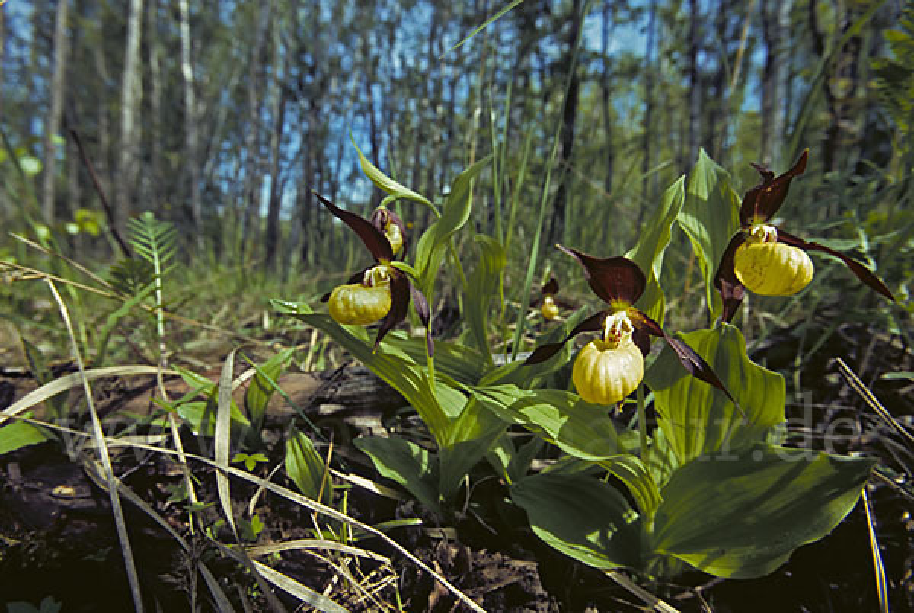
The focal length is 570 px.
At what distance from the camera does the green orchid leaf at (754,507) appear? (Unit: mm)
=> 278
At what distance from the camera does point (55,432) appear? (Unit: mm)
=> 368
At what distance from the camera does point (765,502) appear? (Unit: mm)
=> 276
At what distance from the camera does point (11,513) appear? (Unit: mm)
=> 351
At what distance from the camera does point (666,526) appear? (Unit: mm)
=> 291
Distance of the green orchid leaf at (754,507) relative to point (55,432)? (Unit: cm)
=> 41.6
